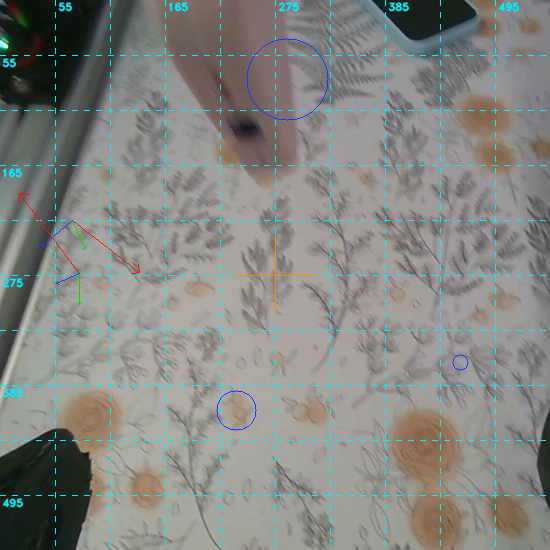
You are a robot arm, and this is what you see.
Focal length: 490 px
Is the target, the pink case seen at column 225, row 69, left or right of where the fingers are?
Left
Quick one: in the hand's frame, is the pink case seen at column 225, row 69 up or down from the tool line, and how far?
Up 6.9 cm
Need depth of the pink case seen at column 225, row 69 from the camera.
Around 6.6 cm
